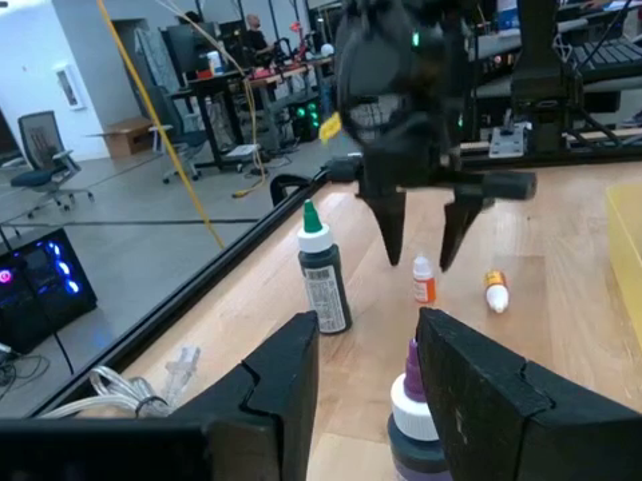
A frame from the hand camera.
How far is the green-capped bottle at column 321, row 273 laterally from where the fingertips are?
13 mm to the left.
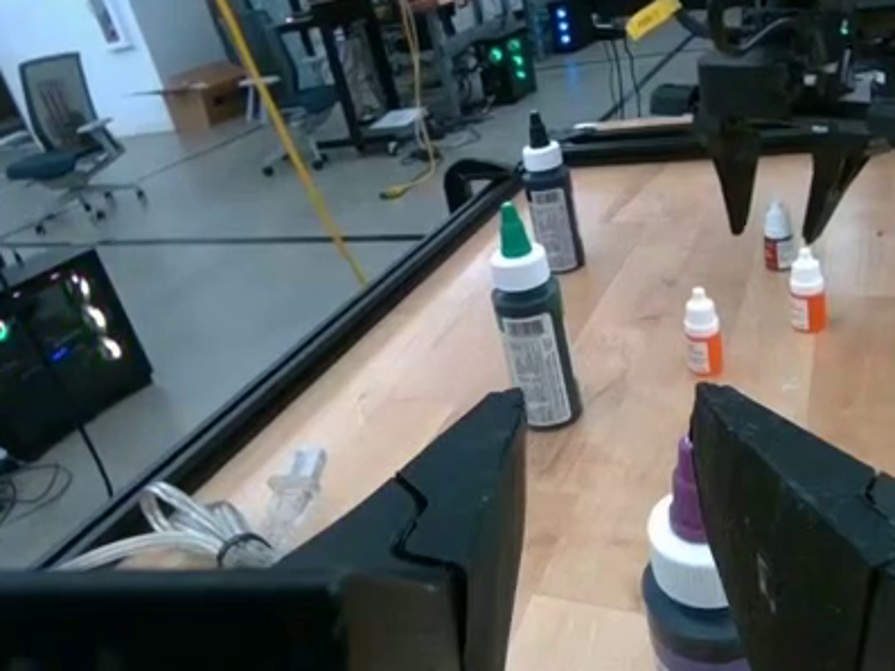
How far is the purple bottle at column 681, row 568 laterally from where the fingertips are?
32 mm to the right.
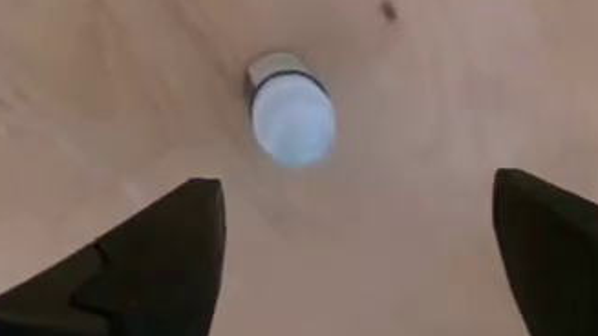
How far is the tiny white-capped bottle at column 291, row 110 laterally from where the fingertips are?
13 mm to the left.
